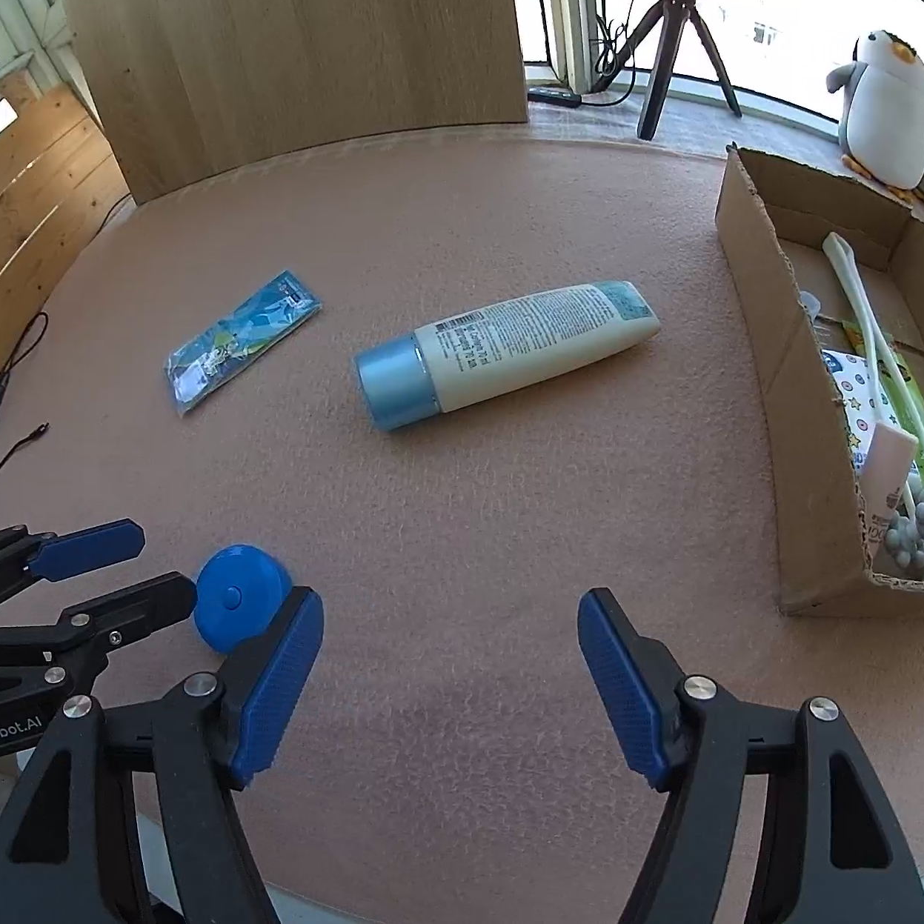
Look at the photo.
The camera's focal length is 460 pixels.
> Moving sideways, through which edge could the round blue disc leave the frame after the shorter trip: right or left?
left
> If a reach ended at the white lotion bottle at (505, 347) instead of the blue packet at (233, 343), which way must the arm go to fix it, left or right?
left
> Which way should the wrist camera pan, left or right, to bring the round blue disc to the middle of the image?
left
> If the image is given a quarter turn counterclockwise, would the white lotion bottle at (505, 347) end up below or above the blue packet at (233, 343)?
above
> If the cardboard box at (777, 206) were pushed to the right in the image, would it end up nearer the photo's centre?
no
